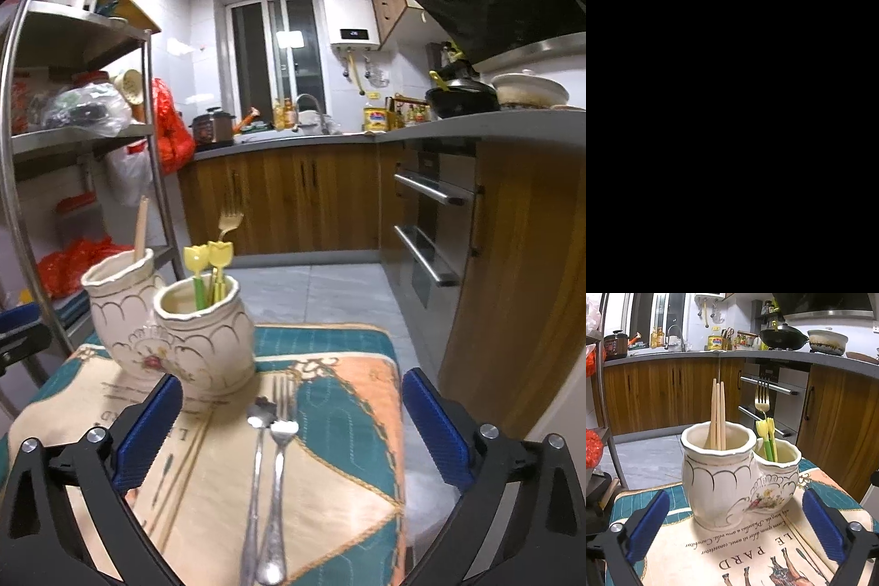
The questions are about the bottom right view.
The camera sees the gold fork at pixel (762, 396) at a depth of 11.5 in.
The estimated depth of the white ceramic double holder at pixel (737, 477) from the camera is 6.8 in.
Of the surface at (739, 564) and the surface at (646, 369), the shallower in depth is the surface at (739, 564).
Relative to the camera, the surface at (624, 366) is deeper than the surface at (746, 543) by 37.0 in.
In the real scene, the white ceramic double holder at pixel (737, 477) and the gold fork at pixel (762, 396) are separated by 6.7 in, point to point.
